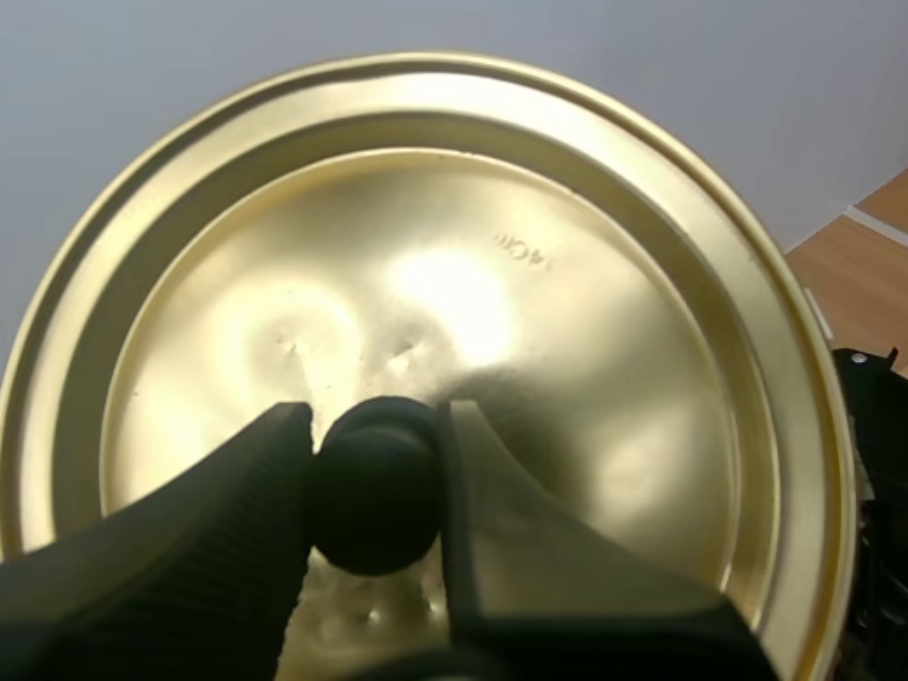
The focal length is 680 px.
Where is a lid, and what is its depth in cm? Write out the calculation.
Position in the image: (422, 227)
Edges: (46, 278), (839, 397)
Size in the image = sqrt((839 - 46)**2 + (397 - 278)**2) = 802 px
Real size ~ 16.1 cm
Depth = focal length * real size / size in the image = 680 * 16.1 / 802 = 13.7 cm
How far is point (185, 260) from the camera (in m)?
0.153
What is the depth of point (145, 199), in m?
0.148
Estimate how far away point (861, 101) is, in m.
0.549
